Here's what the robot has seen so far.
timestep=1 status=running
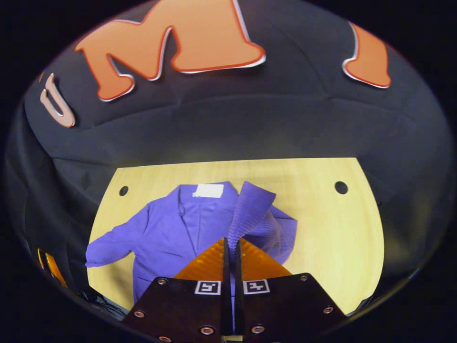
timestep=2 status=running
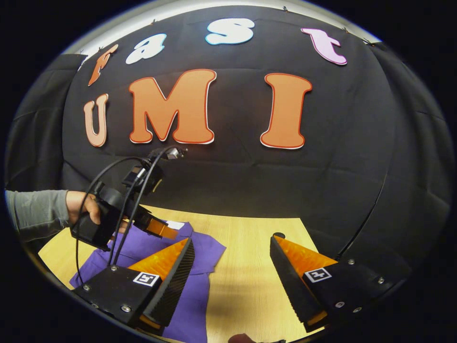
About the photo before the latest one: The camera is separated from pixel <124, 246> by 0.370 m.
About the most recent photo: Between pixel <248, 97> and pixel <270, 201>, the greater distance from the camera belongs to pixel <270, 201>.
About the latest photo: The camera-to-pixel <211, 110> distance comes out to 0.449 m.
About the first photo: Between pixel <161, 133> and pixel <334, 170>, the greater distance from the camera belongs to pixel <334, 170>.
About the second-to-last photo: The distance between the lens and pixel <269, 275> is 0.074 m.
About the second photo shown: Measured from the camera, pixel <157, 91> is 0.424 m away.
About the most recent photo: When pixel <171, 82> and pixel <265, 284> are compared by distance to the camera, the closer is pixel <265, 284>.
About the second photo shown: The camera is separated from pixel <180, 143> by 0.512 m.
